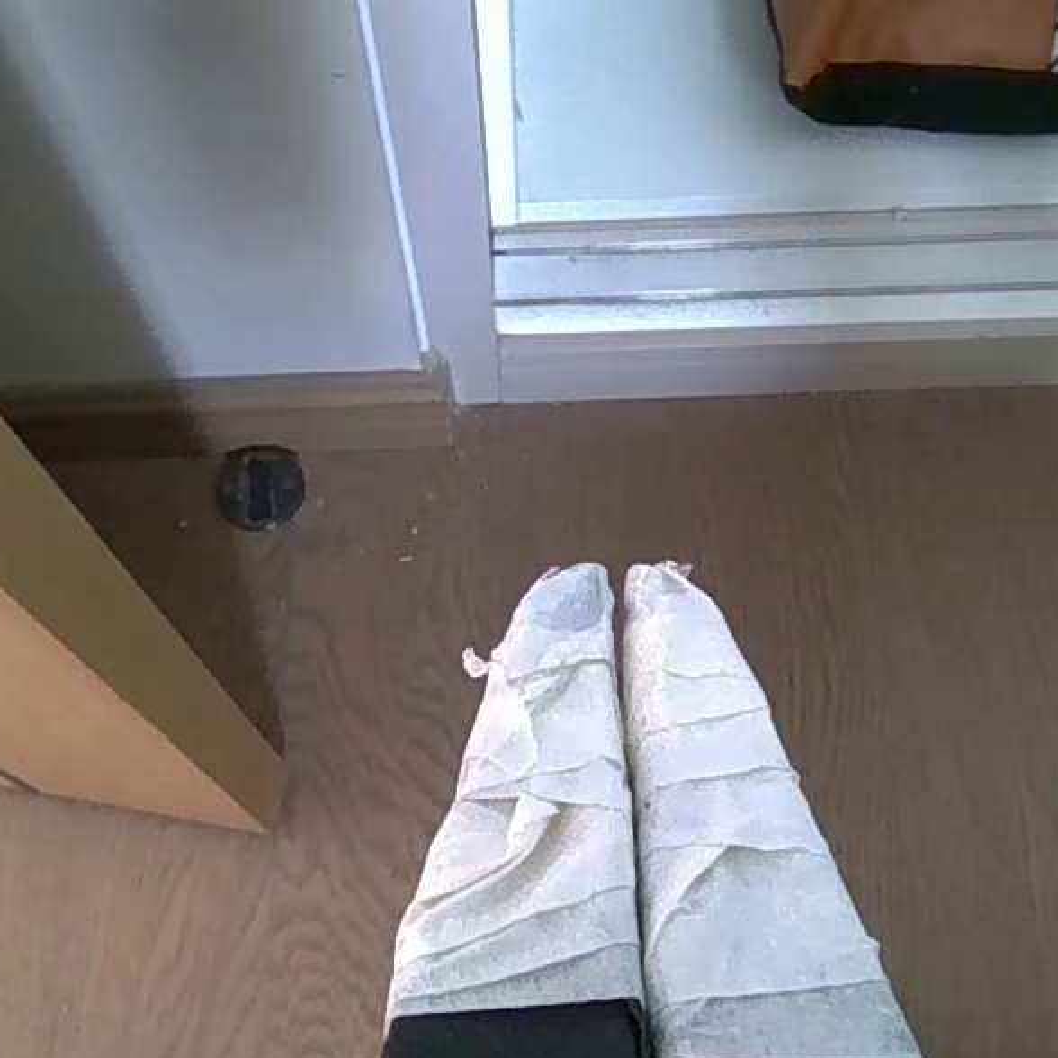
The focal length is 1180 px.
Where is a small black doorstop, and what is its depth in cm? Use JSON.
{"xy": [260, 488], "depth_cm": 82.0}
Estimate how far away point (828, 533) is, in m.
0.804
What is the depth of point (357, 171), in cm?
61.0
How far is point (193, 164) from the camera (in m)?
0.598
